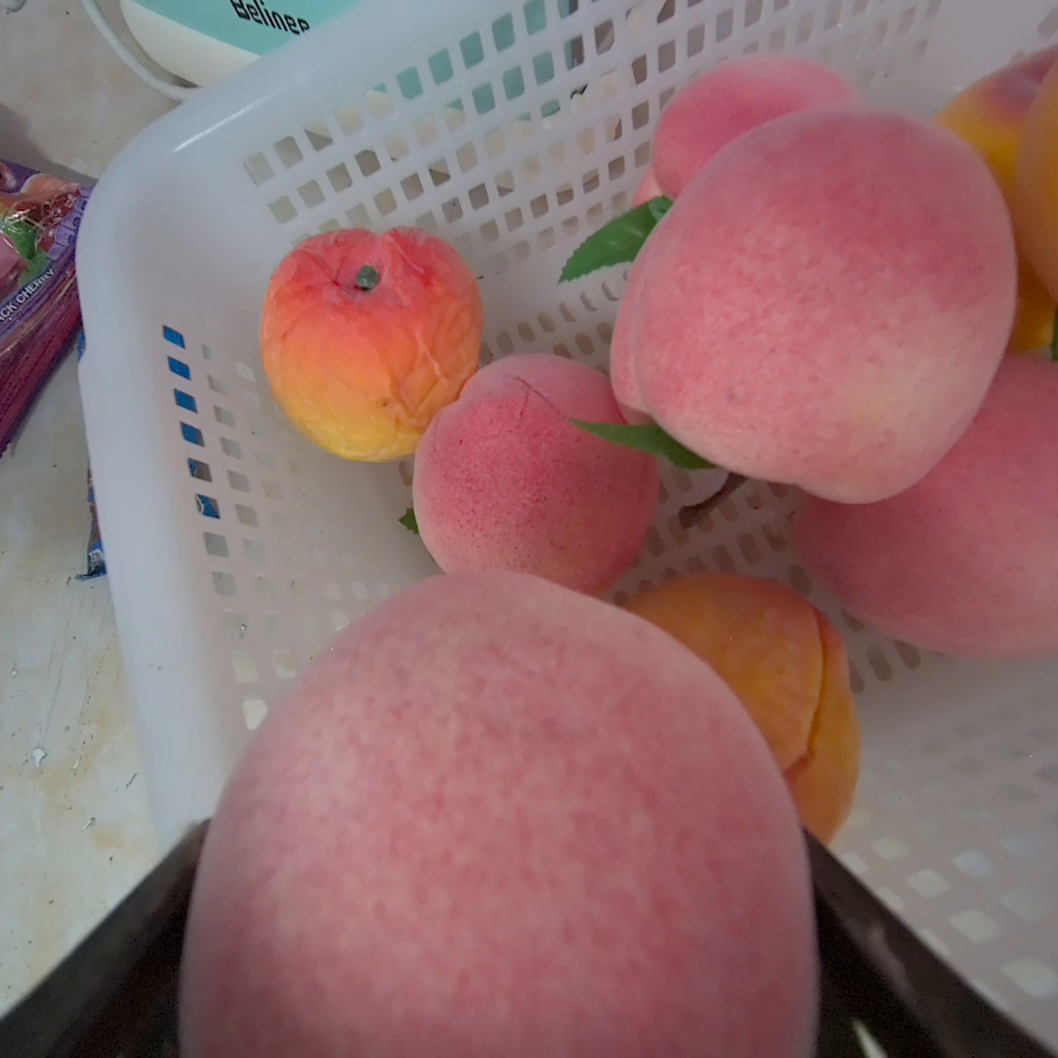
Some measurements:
If this image were a map with north pointing up, which of the wrinkled orange peach seen at <375, 302> or the large pink peach seen at <375, 912> would lie further north?

the wrinkled orange peach

Adding atmospheric haze in post, where far objects fade toward gray, which of the wrinkled orange peach seen at <375, 302> or the large pink peach seen at <375, 912> would keep more of its original color?

the large pink peach

If this photo were converted to a disparity image with closer points shown lighter, which would be darker, the large pink peach seen at <375, 912> or the wrinkled orange peach seen at <375, 302>?

the wrinkled orange peach

